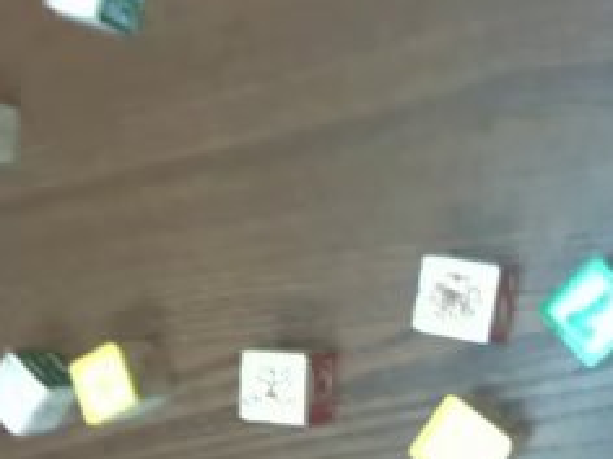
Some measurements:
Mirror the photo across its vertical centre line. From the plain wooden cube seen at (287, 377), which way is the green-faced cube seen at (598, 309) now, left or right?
left
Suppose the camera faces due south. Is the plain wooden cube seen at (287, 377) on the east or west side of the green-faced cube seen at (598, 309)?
east
